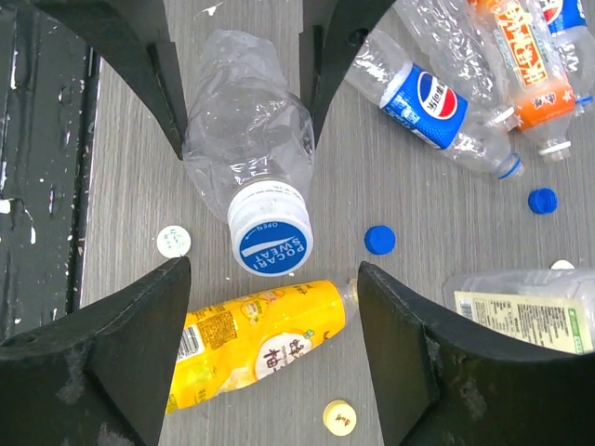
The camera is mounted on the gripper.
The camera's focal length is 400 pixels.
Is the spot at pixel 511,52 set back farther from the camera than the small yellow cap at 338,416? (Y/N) Y
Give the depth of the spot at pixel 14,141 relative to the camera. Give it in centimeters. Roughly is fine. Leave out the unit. 34
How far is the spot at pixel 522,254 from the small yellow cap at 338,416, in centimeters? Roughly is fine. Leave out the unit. 28
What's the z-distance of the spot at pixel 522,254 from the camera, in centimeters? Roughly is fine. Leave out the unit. 47
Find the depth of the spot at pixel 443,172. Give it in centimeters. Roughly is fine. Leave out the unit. 46
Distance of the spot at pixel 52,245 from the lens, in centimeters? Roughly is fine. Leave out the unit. 34
